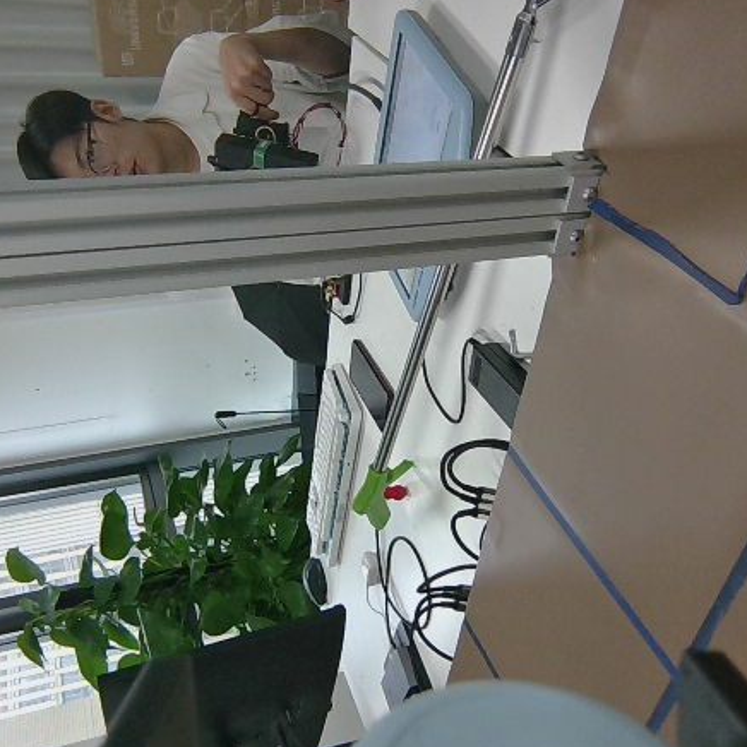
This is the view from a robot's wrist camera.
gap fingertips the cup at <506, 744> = 4 centimeters.
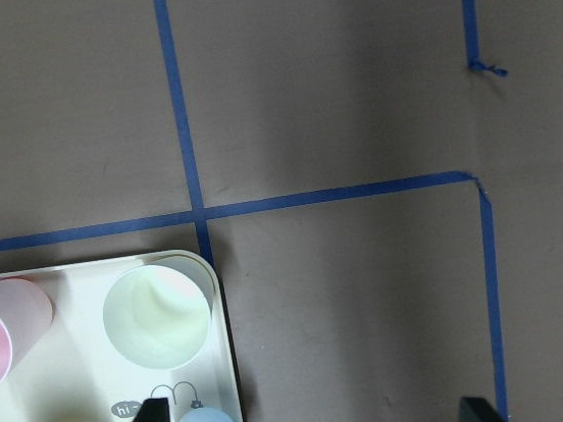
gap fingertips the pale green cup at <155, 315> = 27 centimeters.
